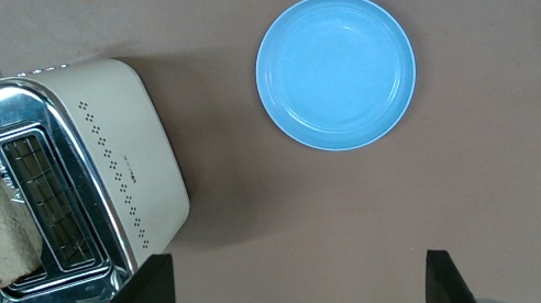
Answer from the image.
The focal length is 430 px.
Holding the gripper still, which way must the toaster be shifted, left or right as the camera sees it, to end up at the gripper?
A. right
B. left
A
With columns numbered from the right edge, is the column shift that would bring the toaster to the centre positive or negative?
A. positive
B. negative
B
